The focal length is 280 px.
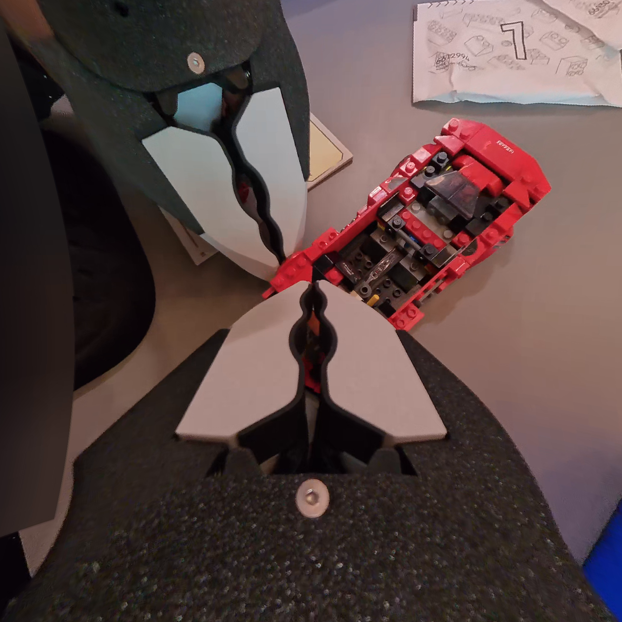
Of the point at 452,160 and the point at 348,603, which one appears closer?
the point at 348,603

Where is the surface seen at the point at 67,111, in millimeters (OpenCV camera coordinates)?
(-191, -157, 222)

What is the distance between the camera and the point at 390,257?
16.2 cm

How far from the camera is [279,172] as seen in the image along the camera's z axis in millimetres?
133

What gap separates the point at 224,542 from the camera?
46 mm

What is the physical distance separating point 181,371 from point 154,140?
0.090 metres

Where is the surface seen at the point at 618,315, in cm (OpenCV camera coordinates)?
(16.9, 0.2, 15.1)

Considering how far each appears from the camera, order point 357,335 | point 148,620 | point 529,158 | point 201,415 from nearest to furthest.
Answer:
point 148,620
point 201,415
point 357,335
point 529,158

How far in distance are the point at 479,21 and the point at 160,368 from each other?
32.4 centimetres

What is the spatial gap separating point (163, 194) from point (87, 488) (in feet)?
0.338

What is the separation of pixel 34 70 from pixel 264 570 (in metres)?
0.236

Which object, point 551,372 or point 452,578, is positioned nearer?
point 452,578

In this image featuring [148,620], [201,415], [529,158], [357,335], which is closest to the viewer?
[148,620]

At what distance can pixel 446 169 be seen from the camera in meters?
0.153

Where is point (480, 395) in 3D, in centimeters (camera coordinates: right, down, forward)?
(9.1, 4.5, 15.1)

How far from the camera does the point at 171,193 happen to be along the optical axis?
0.385ft

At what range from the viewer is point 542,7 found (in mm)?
194

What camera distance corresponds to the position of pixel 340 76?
204mm

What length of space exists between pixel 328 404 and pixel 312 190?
0.156 metres

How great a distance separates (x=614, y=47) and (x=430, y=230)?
0.643 ft

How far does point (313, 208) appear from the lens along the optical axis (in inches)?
7.26

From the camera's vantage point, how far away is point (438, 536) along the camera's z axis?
46 mm
